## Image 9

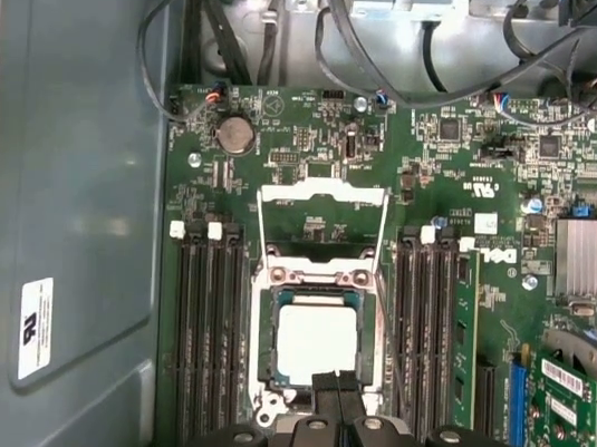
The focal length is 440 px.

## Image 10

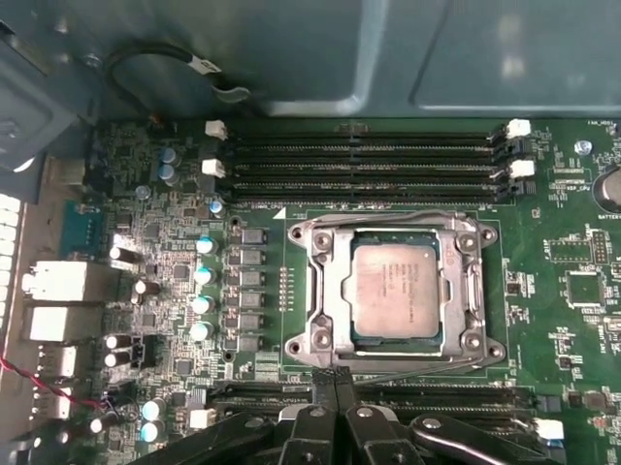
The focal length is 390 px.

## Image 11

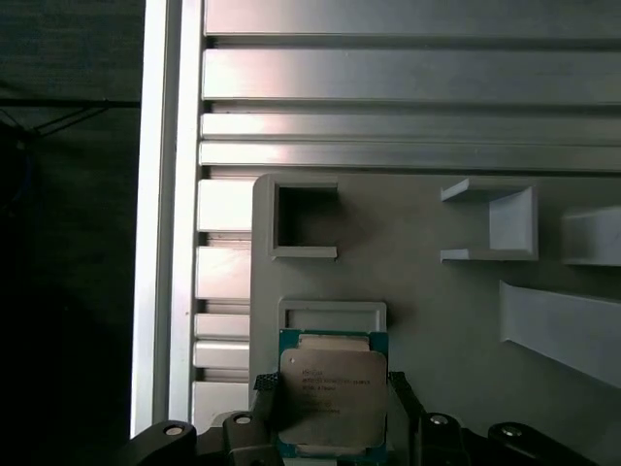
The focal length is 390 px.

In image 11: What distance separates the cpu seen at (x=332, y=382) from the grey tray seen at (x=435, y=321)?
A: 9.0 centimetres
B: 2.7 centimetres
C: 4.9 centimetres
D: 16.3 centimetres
A
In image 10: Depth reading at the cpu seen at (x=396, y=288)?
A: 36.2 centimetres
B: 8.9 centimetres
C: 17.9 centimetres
C
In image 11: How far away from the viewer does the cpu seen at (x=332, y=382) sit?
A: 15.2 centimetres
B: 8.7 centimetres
A
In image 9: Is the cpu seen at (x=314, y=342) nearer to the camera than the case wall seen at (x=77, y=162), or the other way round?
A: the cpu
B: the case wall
B
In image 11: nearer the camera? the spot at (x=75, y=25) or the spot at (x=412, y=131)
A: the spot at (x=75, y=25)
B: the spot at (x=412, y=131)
B
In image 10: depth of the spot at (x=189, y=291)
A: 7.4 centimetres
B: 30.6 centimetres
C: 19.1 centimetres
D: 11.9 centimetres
C
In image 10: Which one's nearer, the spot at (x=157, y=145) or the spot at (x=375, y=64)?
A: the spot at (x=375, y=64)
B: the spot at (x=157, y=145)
A
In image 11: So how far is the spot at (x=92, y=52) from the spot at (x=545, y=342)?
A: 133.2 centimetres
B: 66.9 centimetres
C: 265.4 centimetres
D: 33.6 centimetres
A
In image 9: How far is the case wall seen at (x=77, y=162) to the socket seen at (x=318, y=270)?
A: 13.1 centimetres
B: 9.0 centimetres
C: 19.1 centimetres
A
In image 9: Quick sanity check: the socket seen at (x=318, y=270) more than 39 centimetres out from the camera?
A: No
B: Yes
A
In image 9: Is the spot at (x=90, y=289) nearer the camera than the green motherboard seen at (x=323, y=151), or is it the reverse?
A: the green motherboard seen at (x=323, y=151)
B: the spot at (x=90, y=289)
B
